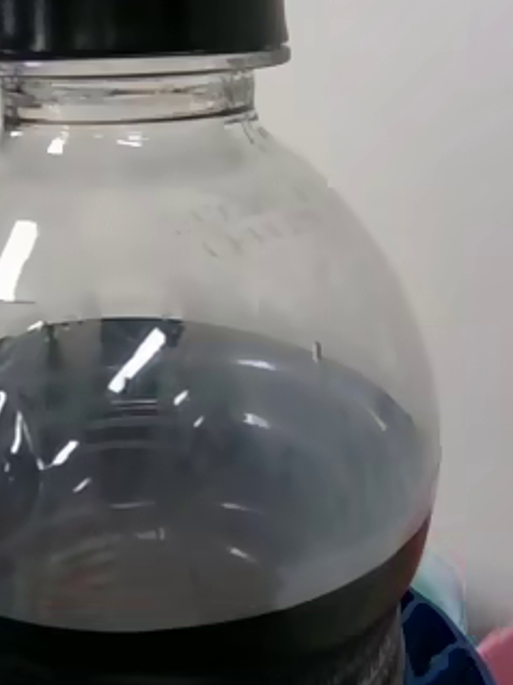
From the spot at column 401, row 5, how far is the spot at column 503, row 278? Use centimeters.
About 11.8cm, straight-line.

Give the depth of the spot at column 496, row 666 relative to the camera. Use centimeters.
Depth: 35.4cm.

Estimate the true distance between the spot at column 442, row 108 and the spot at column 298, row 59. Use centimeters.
I'd say 7.3cm.

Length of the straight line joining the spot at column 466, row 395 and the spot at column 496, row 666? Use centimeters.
About 11.4cm.

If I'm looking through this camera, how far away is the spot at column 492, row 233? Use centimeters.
36.0cm from the camera.

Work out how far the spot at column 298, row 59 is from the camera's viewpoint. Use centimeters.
About 38.5cm.

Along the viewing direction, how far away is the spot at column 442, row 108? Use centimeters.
Around 35.2cm.

